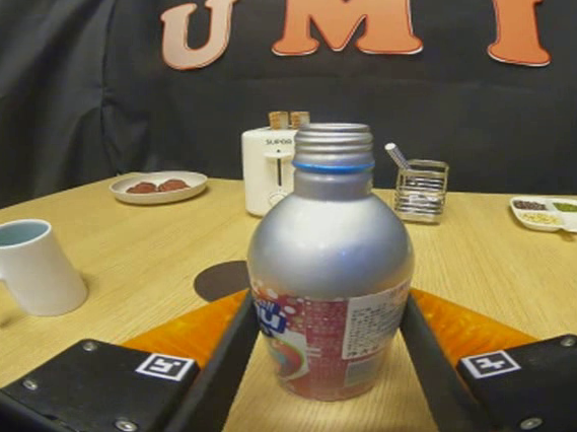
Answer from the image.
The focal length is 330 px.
Q1. Would the white cup have to shift right in the image to move horizontally toward the silver bottle @ column 331, row 253?
A1. yes

Q2. With x increasing to the right across the image, is the x-coordinate of the white cup greater than that of the silver bottle @ column 331, row 253?
A2. no

Q3. If a photographer sorted just the silver bottle @ column 331, row 253 and the white cup into near and far layers, would the silver bottle @ column 331, row 253 go in the background or the foreground?
A3. the foreground

Q4. If the white cup were picked up and set down right beside the silver bottle @ column 331, row 253, would it have moved mostly away from the camera or toward the camera?
A4. toward the camera

